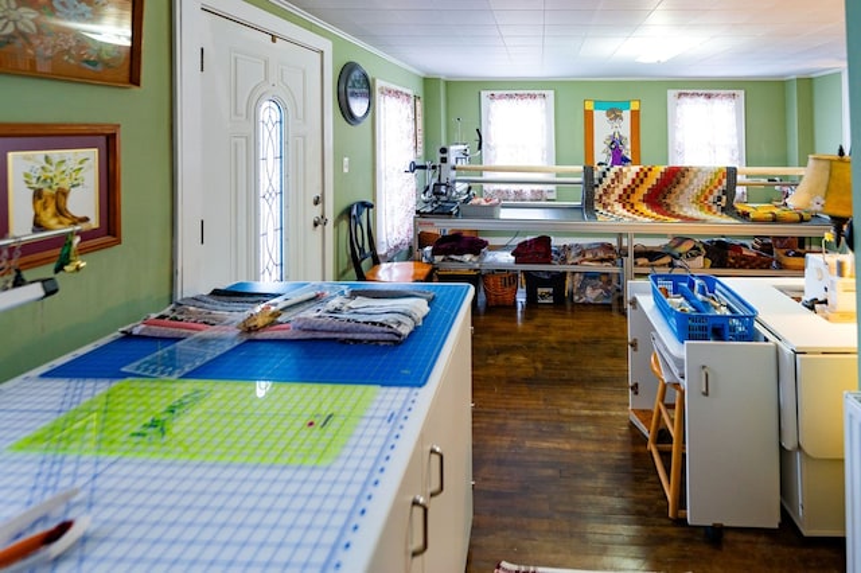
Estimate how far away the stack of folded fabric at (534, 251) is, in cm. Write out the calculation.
Endpoints: (511, 252), (552, 252)
True size ≈ 34.2 cm
Apparent size = 552 - 511 = 41 px
Focal length ≈ 660 px
Distance from the camera = focal length * true size / apparent size = 660 * 34.2 / 41 = 550.5 cm
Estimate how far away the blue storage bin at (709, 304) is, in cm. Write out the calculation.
Endpoints: (656, 308), (753, 308)
True size ≈ 34.3 cm
Apparent size = 753 - 656 = 97 px
Distance from the camera = focal length * true size / apparent size = 660 * 34.3 / 97 = 233.4 cm
